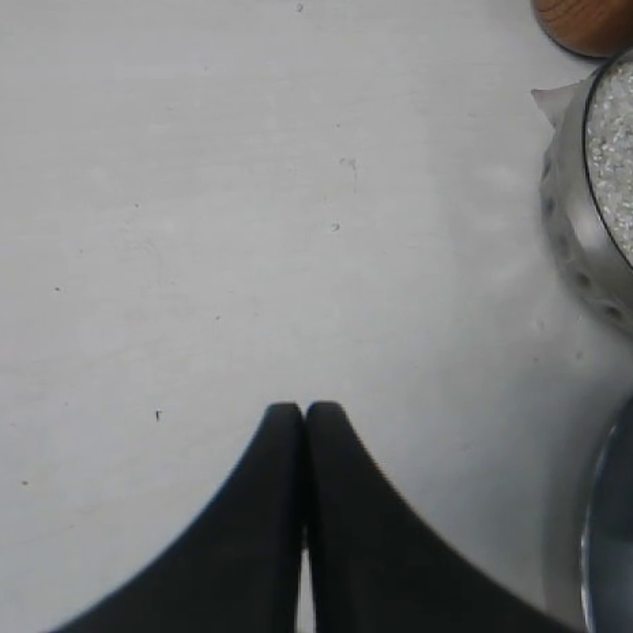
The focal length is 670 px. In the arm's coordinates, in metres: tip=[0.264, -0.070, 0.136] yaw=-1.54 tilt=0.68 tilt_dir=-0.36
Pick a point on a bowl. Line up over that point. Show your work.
Bowl: at (573, 260)
Spot straight below the gripper: (185, 457)
Offset right in the image ≈ 0.154 m
Offset up in the image ≈ 0.080 m
Image right, in the arm's axes = (cos(yaw), sin(yaw)) = (cos(-1.54), sin(-1.54)) = (0.031, -1.000)
Image up, in the arm's axes = (-sin(yaw), cos(yaw)) = (1.000, 0.031)
Move = offset right · image right + offset up · image up = 0.154 · (0.031, -1.000) + 0.080 · (1.000, 0.031) = (0.085, -0.152) m
Target = tip + move = (0.264, -0.070) + (0.085, -0.152) = (0.349, -0.222) m
Length of the move = √(0.085² + (-0.152)²) = 0.174 m
Lined up before the move (within 0.02 m)? 0.174 ≥ 0.02, so no
